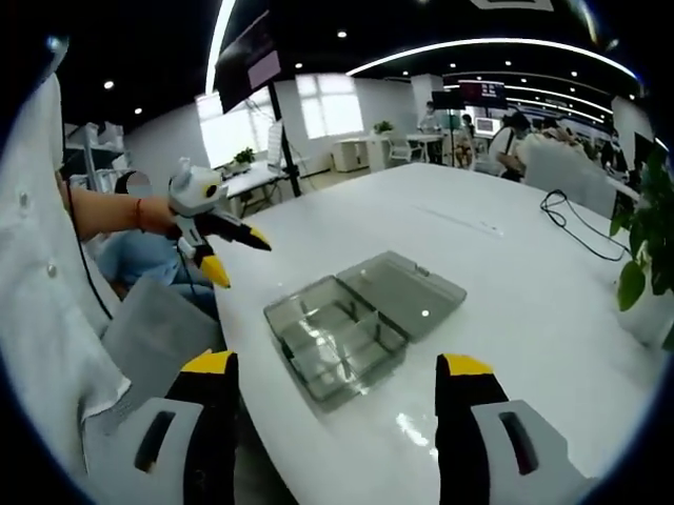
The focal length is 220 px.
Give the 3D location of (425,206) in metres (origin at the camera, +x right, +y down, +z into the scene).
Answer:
(0.258, -0.150, 0.606)

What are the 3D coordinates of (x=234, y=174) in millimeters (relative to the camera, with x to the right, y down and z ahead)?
(-1383, -1118, 2605)

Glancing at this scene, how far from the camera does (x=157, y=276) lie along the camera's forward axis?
3.105ft

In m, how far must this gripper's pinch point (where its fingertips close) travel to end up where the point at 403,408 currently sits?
0.129

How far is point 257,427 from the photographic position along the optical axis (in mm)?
182

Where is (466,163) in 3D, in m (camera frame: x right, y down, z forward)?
(2.309, -1.700, 3.286)

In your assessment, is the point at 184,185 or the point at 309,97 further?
the point at 309,97

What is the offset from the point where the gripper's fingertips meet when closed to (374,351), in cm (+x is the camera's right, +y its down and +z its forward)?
(4.1, 5.4, 12.9)

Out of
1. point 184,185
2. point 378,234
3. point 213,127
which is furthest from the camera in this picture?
point 213,127

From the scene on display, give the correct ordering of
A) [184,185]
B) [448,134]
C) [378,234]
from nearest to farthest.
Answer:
[184,185] → [378,234] → [448,134]

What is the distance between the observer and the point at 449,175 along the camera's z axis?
893 mm

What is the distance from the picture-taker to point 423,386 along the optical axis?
0.661 feet

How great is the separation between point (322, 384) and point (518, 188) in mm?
976

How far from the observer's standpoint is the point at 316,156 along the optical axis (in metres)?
4.937

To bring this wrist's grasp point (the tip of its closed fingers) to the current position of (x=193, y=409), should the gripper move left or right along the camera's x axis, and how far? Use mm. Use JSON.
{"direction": "left", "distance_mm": 77}

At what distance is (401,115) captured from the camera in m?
5.326

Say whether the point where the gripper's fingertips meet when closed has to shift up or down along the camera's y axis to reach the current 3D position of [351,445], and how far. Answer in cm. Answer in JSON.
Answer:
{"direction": "down", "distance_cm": 12.2}

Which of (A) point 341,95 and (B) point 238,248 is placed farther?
(A) point 341,95

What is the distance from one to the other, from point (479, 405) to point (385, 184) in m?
0.885

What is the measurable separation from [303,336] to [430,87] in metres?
6.343

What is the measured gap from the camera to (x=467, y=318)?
26.5cm

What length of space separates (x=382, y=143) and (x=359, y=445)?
403.9 centimetres

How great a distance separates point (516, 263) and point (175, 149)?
561.2 cm

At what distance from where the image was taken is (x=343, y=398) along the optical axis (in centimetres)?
20.8

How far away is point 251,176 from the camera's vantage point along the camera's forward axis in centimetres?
107.8

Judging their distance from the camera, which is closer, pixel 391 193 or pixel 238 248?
pixel 238 248

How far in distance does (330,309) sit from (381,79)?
268.74 inches
